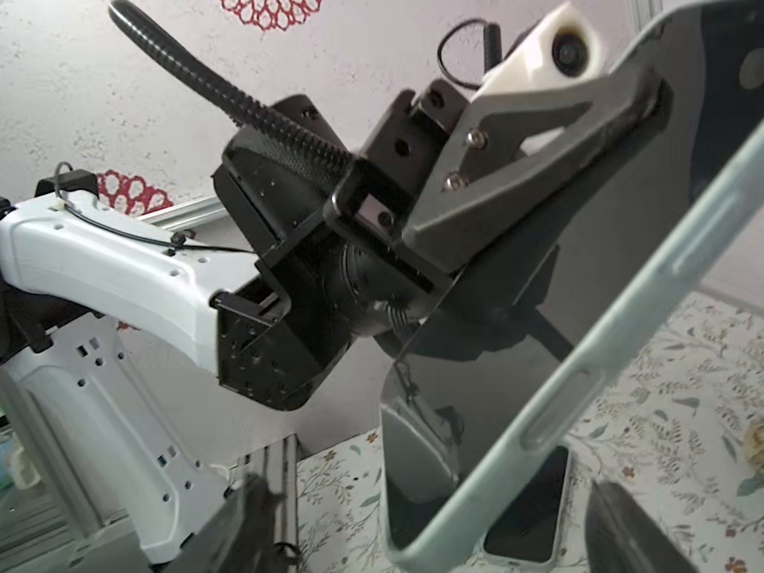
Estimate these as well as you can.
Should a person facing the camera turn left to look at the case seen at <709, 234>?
Yes

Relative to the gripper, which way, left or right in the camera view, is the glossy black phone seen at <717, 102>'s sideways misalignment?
Right

